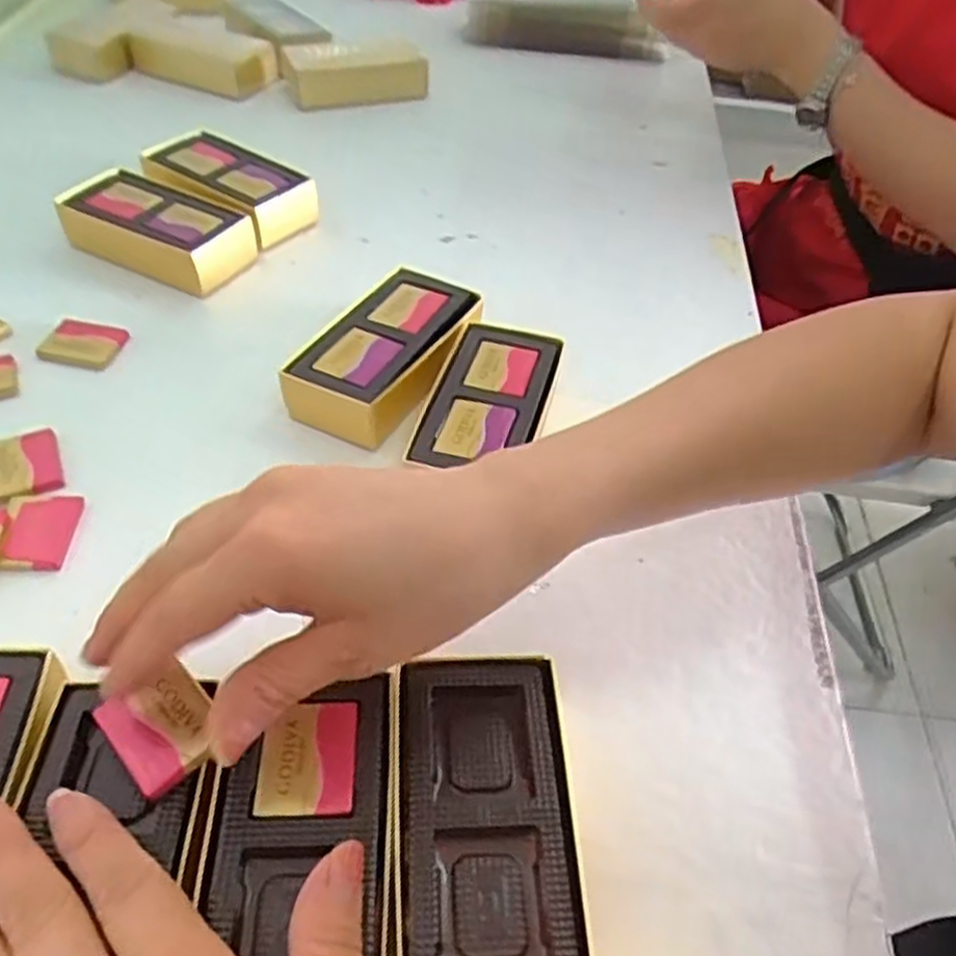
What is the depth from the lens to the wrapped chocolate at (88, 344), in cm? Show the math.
Opposite edges: (45, 337), (120, 351)
Real span across the line of sight: about 4.4 cm
Apparent span = sqrt((120 - 45)^2 + (351 - 337)^2) = 76 px
Focal length: about 800 px
Distance = focal length * real span / apparent span = 800 * 4.4 / 76 = 46.3 cm
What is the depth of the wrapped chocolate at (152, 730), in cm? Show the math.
Opposite edges: (109, 698), (169, 791)
Real span across the line of sight: about 3.7 cm
Apparent span = sqrt((169 - 109)^2 + (791 - 698)^2) = 111 px
Distance = focal length * real span / apparent span = 800 * 3.7 / 111 = 26.7 cm
